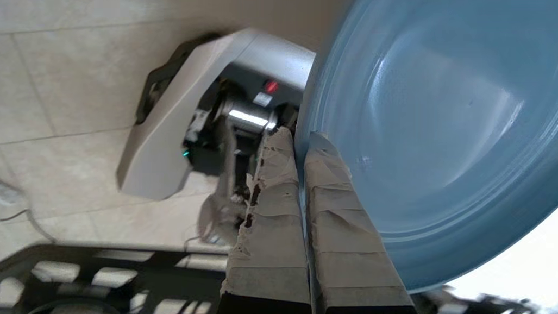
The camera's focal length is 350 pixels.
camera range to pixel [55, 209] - 1249 mm
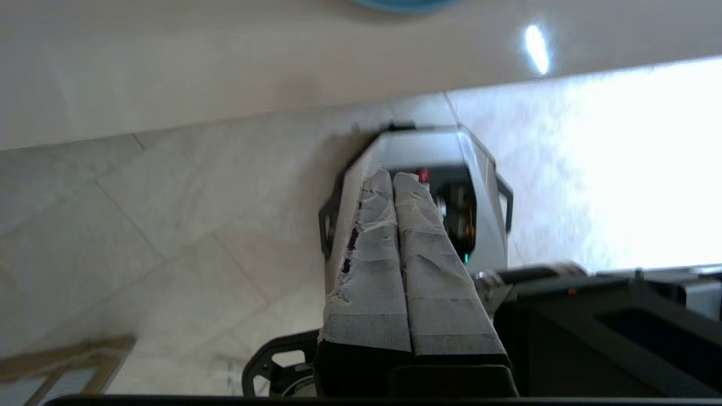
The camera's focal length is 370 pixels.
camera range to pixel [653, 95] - 1323 mm
